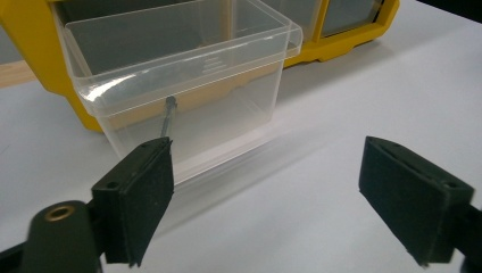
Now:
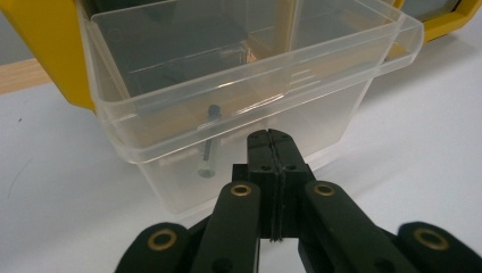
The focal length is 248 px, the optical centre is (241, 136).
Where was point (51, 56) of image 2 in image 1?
[34, 52]
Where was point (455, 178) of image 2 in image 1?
[360, 148]
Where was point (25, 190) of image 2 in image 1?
[7, 168]
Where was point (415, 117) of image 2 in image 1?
[337, 105]
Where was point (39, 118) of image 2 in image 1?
[17, 112]
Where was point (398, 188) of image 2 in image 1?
[316, 156]
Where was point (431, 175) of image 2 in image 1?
[343, 147]
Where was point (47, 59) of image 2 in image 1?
[30, 55]
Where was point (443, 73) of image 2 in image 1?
[365, 71]
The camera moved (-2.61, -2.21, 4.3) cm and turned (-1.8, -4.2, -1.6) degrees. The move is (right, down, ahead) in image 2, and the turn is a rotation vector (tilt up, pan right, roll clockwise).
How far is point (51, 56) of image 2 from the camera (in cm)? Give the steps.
Same point in image 1: (34, 52)
Lens distortion: small
Corrected for the turn = (34, 52) rotated by (1.8, 4.2, 1.6) degrees = (63, 43)
Disparity in y = 43 - 56 = -13 px
Pixels from centre = 43 - 136 = -93 px
Depth = (focal length * move down - pixels from centre * move ahead) / disparity = (248 * (-2.21) - (-93) * 4.3) / (-13) = (-548.08 - (-399.9)) / (-13) = -148.18 / (-13) = 11.4 cm
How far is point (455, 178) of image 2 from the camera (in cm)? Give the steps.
Same point in image 1: (360, 148)
Lens distortion: small
Corrected for the turn = (360, 148) rotated by (1.8, 4.2, 1.6) degrees = (383, 144)
Disparity in x = 383 - 455 = -72 px
Pixels from centre = 383 - 241 = 142 px
Depth = (focal length * move right - pixels from centre * move ahead) / disparity = (248 * (-2.61) - 142 * 4.3) / (-72) = (-647.28 - 610.6) / (-72) = -1257.88 / (-72) = 17.5 cm
